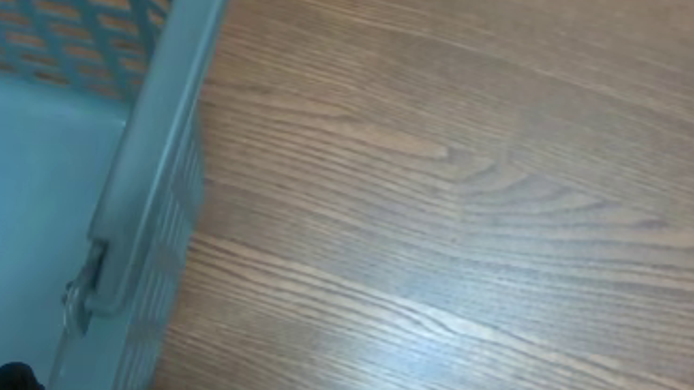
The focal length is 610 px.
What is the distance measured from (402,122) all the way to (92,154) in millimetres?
228

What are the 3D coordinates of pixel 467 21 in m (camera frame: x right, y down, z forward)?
(0.102, -0.146, 0.506)

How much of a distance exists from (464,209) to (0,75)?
1.134 feet

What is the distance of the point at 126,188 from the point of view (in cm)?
17.2

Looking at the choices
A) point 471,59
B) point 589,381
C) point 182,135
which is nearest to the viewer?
point 182,135

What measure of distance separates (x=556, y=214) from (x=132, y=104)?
1.067 ft

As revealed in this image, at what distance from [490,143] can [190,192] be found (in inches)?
9.40

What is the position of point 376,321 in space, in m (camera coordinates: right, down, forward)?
(0.021, 0.092, 0.445)

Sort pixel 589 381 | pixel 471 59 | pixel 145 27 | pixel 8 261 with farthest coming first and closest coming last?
1. pixel 471 59
2. pixel 589 381
3. pixel 8 261
4. pixel 145 27

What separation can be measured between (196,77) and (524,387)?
1.177ft

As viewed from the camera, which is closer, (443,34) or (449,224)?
(449,224)

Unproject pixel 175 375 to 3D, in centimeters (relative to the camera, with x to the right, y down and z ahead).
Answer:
(-11.8, 12.5, 42.7)

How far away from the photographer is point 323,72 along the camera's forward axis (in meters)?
0.49

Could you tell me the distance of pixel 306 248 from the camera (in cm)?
45.3

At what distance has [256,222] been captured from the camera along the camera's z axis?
0.46 metres

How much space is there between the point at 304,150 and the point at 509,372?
224 mm

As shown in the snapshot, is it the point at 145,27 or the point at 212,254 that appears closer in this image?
the point at 145,27

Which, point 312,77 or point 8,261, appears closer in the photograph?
point 8,261

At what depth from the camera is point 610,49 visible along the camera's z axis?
51.0 centimetres

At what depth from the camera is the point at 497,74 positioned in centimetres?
49.7

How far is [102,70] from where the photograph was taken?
0.38 meters

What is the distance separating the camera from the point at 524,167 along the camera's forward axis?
480mm

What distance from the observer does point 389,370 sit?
438mm
